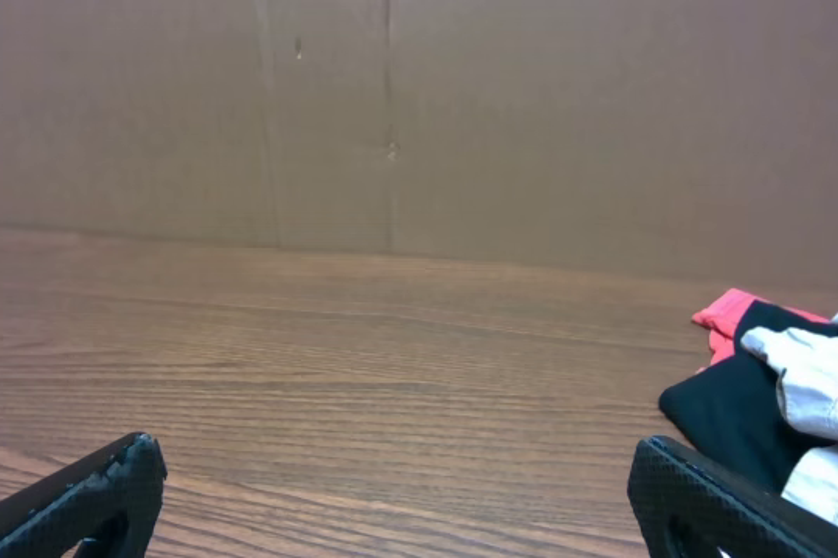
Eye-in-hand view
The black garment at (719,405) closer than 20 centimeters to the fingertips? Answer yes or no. no
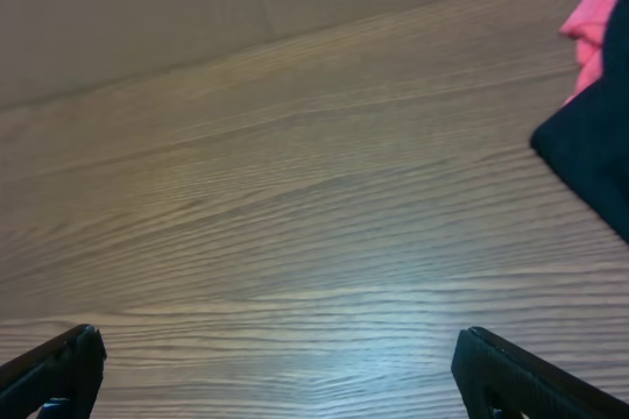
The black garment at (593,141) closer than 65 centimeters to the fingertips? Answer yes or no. yes
